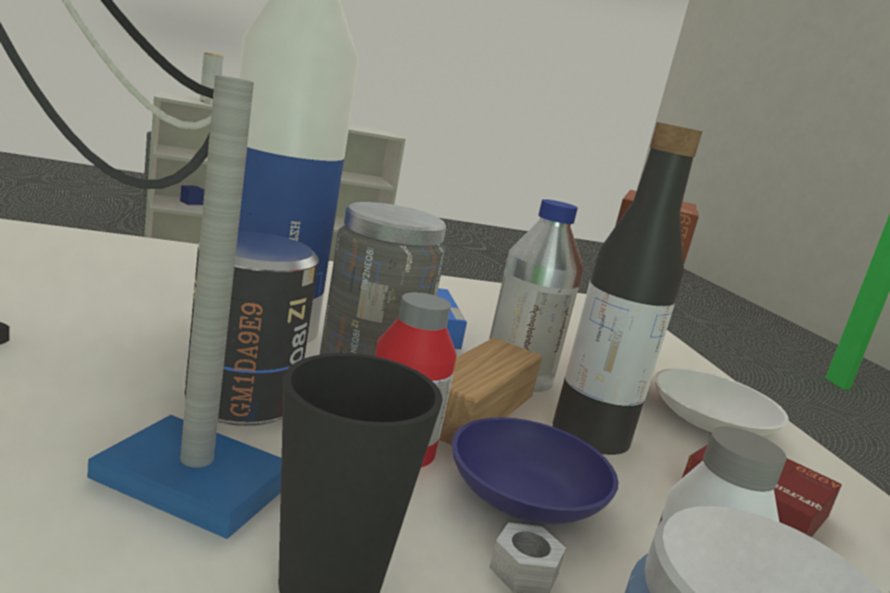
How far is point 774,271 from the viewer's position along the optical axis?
425.9cm

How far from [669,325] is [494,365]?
3200 millimetres

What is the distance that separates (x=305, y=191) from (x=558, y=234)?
20.1 cm

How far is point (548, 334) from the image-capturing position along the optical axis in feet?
1.844

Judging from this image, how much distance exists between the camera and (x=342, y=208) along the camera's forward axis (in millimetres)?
2273

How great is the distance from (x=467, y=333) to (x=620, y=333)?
0.235m

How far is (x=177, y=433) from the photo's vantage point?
38.9cm

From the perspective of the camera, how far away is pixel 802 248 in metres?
4.079

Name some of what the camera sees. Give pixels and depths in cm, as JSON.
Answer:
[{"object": "cup", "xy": [349, 468], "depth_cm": 26.7}, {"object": "nut", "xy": [522, 566], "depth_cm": 33.6}]

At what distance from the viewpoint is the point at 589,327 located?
48.5 cm

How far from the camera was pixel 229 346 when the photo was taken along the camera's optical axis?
0.416m

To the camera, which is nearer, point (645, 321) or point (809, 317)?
point (645, 321)

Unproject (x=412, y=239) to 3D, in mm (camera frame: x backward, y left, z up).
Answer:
(-494, 24, 41)

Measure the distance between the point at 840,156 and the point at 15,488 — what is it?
14.416ft

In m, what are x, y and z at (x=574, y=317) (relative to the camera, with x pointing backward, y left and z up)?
(-0.806, -0.151, -0.024)

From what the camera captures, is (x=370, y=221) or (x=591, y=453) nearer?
(x=591, y=453)

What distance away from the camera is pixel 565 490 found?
1.416 ft

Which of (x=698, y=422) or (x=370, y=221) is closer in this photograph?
(x=370, y=221)
